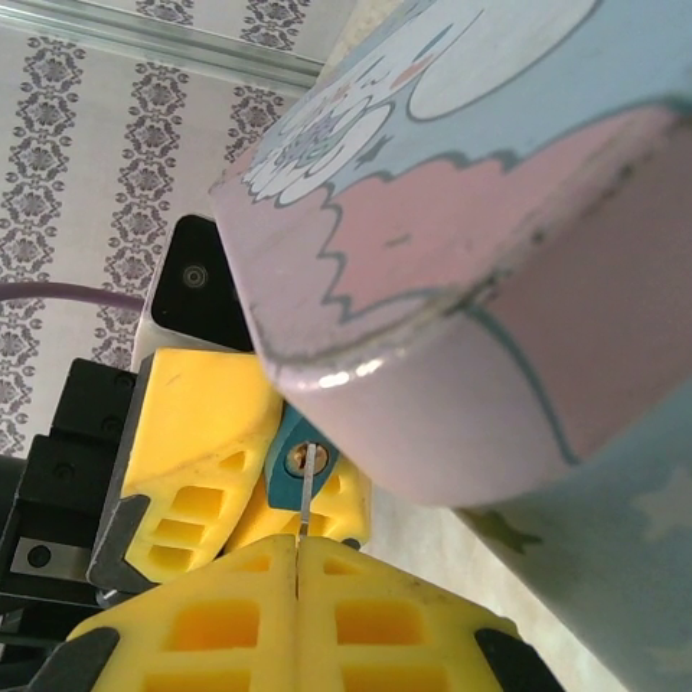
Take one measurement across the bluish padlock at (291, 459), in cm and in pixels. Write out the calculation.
Physical size ≈ 1.3 cm
Endpoints: (268, 450), (328, 474)
Size in pixels = √((328 − 268)² + (474 − 450)²) = 65 px
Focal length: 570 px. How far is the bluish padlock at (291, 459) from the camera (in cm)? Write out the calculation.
Depth = focal length × physical size / size in pixels = 570 × 1.3 / 65 = 11.4 cm
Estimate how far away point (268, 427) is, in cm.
10.7
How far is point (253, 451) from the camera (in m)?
0.109
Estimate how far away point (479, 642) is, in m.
0.061
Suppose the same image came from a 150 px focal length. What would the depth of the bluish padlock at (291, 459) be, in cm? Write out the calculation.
Depth = focal length × physical size / size in pixels = 150 × 1.3 / 65 = 3.0 cm
